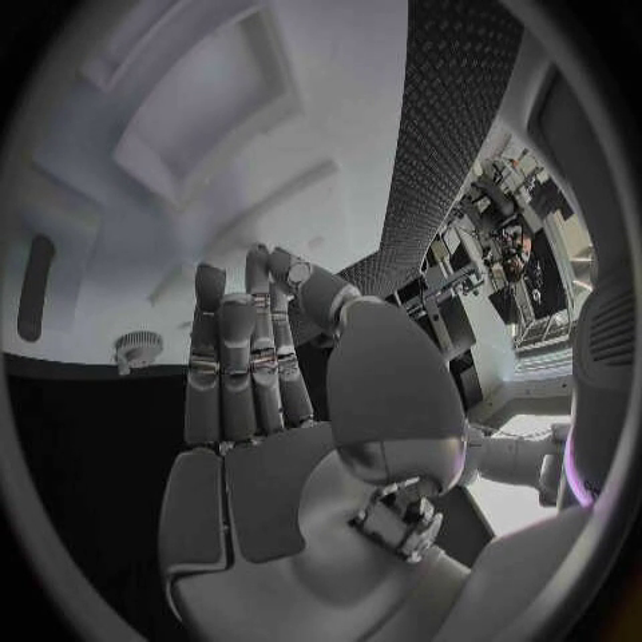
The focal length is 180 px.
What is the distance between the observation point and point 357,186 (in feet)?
0.42

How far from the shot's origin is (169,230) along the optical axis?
8.6cm

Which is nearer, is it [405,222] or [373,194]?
[373,194]

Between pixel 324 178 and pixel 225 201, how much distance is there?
65 mm

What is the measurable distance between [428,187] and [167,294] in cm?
28.7

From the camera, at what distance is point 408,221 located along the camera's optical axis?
0.715 ft

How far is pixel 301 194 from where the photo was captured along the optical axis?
0.358ft

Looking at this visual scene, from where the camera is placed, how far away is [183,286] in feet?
0.43

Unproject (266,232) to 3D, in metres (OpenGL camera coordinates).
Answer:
(-0.036, 0.052, -0.124)

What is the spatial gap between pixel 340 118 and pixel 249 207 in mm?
71

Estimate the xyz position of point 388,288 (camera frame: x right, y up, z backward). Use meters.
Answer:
(0.215, 0.075, -0.507)

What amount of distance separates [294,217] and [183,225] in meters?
0.08

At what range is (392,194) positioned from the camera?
16.0cm

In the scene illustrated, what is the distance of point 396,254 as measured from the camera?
30.9 centimetres

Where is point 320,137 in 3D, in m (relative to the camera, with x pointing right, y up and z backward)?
(0.002, 0.084, -0.083)

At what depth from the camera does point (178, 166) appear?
6.1 cm

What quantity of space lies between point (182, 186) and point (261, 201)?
1.96 inches

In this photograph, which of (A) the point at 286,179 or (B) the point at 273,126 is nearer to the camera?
(B) the point at 273,126

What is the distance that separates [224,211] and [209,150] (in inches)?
1.43

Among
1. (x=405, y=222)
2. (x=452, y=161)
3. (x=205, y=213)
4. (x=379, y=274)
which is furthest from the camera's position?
(x=379, y=274)

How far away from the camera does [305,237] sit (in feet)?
0.50

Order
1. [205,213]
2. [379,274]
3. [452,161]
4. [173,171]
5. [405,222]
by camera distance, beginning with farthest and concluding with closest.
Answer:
[379,274], [405,222], [452,161], [205,213], [173,171]

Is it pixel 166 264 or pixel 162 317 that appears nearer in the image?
pixel 166 264
